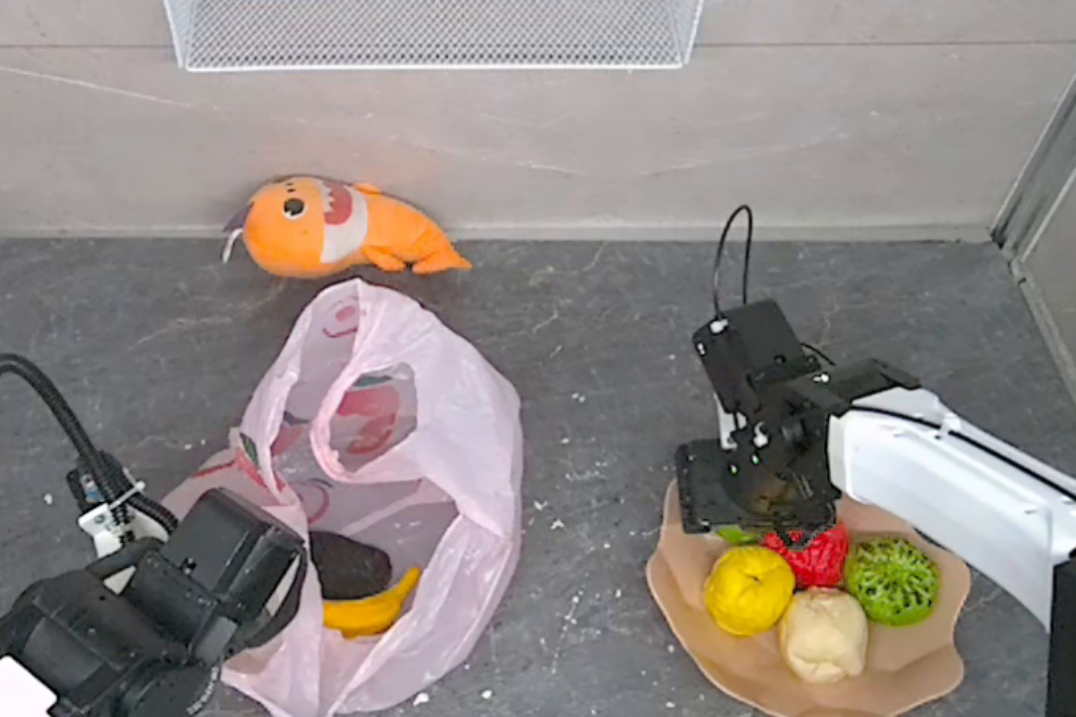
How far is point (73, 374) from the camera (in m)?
1.123
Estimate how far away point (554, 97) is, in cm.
113.5
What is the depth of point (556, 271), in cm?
120.5
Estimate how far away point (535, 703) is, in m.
0.910
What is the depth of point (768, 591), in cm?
89.8
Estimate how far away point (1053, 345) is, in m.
1.213
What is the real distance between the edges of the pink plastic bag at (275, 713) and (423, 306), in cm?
30.6
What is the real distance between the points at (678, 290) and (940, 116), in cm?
31.1
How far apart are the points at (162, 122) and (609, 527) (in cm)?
59.1
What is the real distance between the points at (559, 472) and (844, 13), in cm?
49.8
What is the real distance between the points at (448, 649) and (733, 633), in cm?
24.0
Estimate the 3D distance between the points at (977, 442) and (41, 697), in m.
0.483
